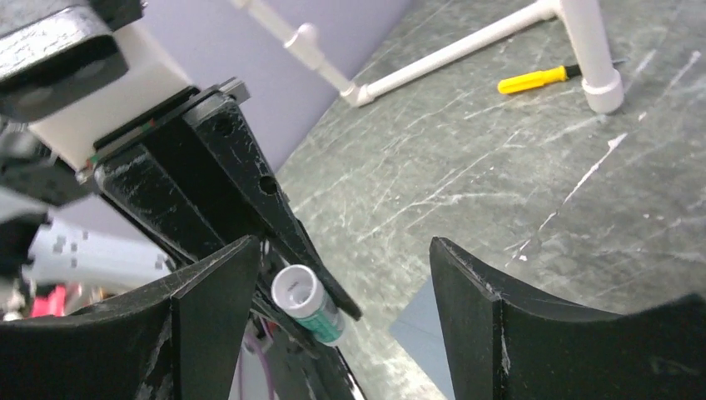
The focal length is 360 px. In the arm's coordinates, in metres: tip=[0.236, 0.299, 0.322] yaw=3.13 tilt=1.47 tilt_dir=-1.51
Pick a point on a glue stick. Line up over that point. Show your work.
Glue stick: at (300, 296)
Spot straight below the gripper: (542, 353)
Gap right in the picture ≈ -0.027 m
Gap up in the picture ≈ -0.017 m, after correcting for the viewing angle (in raw pixels, the point is above the landing spot)
Picture right, in the arm's axes = (cos(yaw), sin(yaw)) = (cos(3.13), sin(3.13)) = (-1.000, 0.012)
Picture up, in the arm's axes = (-sin(yaw), cos(yaw)) = (-0.012, -1.000)
Move = gap right · picture right + gap up · picture up = -0.027 · (-1.000, 0.012) + (-0.017) · (-0.012, -1.000) = (0.027, 0.017) m
Goal = tip + move = (0.236, 0.299) + (0.027, 0.017) = (0.263, 0.316) m
Length of the move = √(0.027² + 0.017²) = 0.032 m
Lined up before the move (within 0.02 m)? 0.032 ≥ 0.02, so no
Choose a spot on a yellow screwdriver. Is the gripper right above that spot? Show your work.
Yellow screwdriver: at (530, 81)
Spot straight below the gripper: (542, 353)
Gap right in the picture ≈ 0.075 m, after correcting for the viewing angle (in raw pixels, the point is left of the landing spot)
Gap up in the picture ≈ 0.326 m
Picture right, in the arm's axes = (cos(yaw), sin(yaw)) = (cos(3.13), sin(3.13)) = (-1.000, 0.012)
Picture up, in the arm's axes = (-sin(yaw), cos(yaw)) = (-0.012, -1.000)
Move = gap right · picture right + gap up · picture up = 0.075 · (-1.000, 0.012) + 0.326 · (-0.012, -1.000) = (-0.079, -0.325) m
Goal = tip + move = (0.236, 0.299) + (-0.079, -0.325) = (0.157, -0.026) m
Length of the move = √((-0.079)² + (-0.325)²) = 0.334 m
Lined up (within 0.02 m)? 0.334 ≥ 0.02, so no
